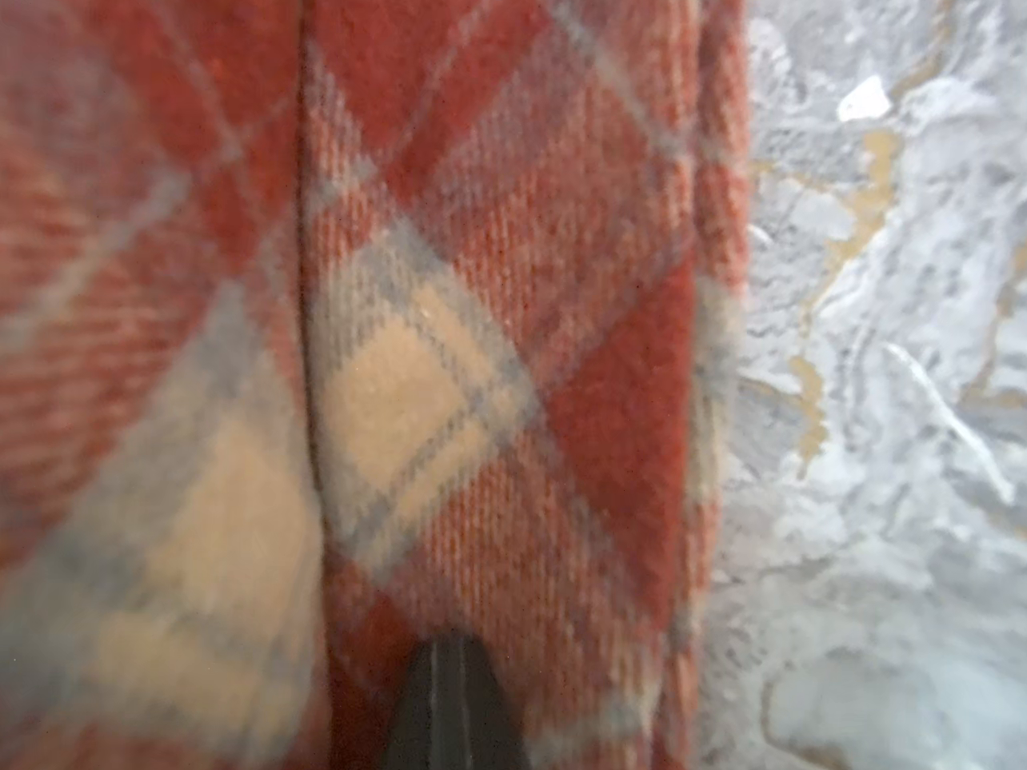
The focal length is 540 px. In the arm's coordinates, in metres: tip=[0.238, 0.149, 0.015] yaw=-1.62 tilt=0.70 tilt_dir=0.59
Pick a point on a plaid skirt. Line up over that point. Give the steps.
Plaid skirt: pixel (464, 309)
Where the gripper would land: (461, 672)
Error right in the image ≈ 0.006 m
Error up in the image ≈ 0.058 m
Image right, in the arm's axes = (cos(yaw), sin(yaw)) = (cos(-1.62), sin(-1.62)) = (-0.049, -0.999)
Image up, in the arm's axes = (-sin(yaw), cos(yaw)) = (0.999, -0.049)
Move = error right × image right + error up × image up = 0.006 × (-0.049, -0.999) + 0.058 × (0.999, -0.049) = (0.058, -0.009) m
Target = tip + move = (0.238, 0.149) + (0.058, -0.009) = (0.296, 0.140) m
Distance to move = √(0.058² + (-0.009)²) = 0.059 m
Lined up to begin with (within 0.02 m)? 0.059 ≥ 0.02, so no
